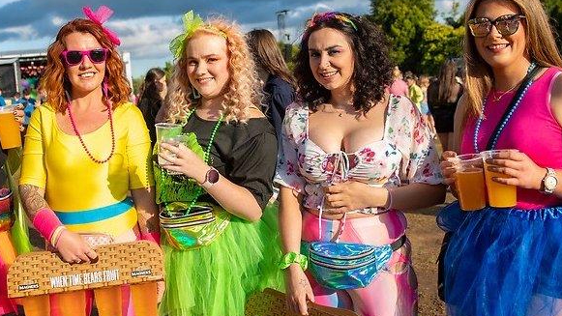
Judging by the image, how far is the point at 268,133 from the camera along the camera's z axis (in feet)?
9.64

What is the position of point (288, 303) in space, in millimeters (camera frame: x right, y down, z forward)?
(30, 635, 2663)

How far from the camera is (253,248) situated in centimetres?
289

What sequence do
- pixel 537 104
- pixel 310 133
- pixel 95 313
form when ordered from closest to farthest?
pixel 537 104 → pixel 310 133 → pixel 95 313

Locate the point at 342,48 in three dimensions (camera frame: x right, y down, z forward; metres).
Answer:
(0.28, -0.50, 2.73)

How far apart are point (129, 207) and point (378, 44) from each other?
1.44 meters

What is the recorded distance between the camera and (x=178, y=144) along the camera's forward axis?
2.48 meters

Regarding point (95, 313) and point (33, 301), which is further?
point (95, 313)

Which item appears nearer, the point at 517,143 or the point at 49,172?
the point at 517,143

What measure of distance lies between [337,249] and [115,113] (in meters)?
1.27

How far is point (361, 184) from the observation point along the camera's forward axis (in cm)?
265

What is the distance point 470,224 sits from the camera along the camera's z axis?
8.21 feet

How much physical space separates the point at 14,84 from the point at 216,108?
25648 mm

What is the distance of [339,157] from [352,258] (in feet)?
1.46

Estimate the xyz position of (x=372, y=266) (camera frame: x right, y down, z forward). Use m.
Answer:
(0.39, 0.46, 2.64)

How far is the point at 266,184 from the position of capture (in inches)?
113

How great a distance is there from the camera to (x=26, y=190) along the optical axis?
110 inches

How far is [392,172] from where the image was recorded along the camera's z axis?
2740mm

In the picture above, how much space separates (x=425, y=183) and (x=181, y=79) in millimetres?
1305

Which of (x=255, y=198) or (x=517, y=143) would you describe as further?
(x=255, y=198)

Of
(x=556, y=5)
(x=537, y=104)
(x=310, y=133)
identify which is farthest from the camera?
(x=556, y=5)

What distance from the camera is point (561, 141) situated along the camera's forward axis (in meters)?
2.35

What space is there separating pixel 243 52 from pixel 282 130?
45 centimetres
